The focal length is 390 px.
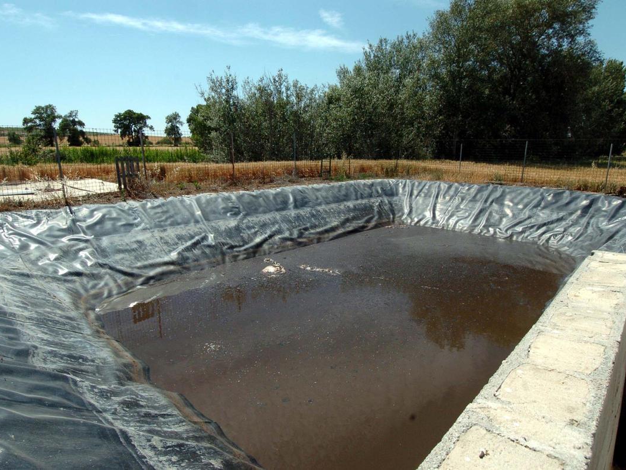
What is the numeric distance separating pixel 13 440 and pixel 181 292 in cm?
393

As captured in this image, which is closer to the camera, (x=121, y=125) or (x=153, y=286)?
(x=153, y=286)

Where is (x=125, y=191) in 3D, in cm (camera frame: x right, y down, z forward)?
(-393, -90, 816)

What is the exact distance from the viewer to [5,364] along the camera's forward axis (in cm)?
253

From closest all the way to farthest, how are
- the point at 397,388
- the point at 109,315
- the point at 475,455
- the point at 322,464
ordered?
the point at 475,455 < the point at 322,464 < the point at 397,388 < the point at 109,315

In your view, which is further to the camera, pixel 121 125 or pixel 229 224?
pixel 121 125

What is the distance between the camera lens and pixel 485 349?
434 cm

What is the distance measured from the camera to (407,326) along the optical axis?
4771 mm

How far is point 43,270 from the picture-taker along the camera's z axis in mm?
5118

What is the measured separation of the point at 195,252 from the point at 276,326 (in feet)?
9.18

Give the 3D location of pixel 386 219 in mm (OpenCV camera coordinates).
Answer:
(2016, -421, 10888)

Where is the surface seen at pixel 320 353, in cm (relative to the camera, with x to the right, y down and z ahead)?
(8, 124, 412)

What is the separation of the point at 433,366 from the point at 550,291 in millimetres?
3160

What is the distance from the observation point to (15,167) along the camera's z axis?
35.6ft

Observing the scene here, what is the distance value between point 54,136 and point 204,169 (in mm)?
3494

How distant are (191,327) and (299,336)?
1.29m

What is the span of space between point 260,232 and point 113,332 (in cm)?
390

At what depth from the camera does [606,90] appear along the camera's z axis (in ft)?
84.4

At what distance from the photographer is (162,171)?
10.7 metres

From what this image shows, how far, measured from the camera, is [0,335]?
3086 millimetres

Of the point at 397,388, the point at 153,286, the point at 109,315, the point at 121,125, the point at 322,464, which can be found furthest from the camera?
the point at 121,125

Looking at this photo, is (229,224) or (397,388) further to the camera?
(229,224)

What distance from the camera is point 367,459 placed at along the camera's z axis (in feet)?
9.29
